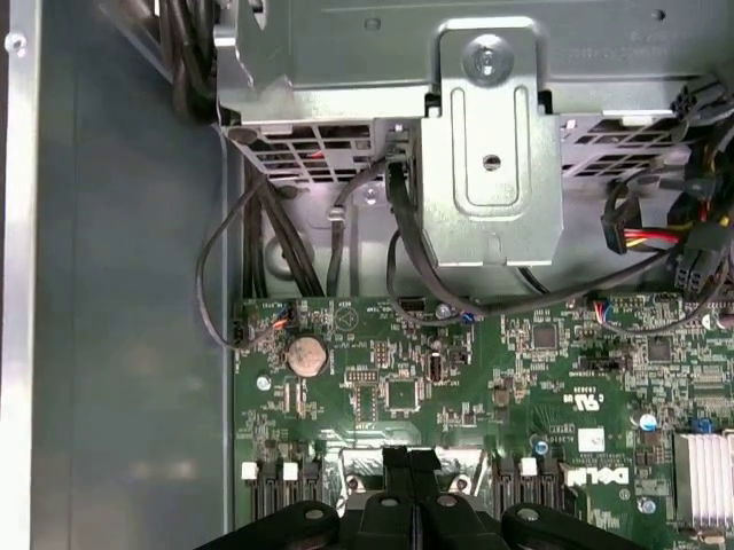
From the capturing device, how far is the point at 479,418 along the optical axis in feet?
0.763

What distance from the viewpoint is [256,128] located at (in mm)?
168

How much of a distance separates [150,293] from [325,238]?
114 millimetres

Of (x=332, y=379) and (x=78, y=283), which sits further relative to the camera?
(x=332, y=379)

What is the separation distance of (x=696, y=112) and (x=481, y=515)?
146mm

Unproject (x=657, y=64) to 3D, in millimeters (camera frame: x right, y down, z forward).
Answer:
(102, -75, 156)

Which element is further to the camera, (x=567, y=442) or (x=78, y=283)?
(x=567, y=442)

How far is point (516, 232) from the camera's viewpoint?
0.509 feet

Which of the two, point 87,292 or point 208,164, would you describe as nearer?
point 87,292

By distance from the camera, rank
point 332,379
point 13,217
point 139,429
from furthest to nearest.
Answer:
point 332,379 > point 139,429 > point 13,217

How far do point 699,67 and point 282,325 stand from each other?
20.5cm

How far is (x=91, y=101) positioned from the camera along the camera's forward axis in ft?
0.406

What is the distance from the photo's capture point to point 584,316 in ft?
0.765

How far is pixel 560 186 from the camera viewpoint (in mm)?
156

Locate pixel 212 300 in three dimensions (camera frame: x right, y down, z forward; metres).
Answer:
(-0.074, 0.010, 0.219)

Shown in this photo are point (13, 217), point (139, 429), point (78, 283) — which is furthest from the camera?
point (139, 429)

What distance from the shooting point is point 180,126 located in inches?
7.35

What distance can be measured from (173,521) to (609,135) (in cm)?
23.0

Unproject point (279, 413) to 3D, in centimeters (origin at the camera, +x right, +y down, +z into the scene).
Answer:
(-4.6, 6.9, 23.7)

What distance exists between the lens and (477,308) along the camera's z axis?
20.9 centimetres

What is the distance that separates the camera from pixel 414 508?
110mm

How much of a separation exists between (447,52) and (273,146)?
0.255 ft

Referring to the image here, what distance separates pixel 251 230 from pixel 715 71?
0.213m
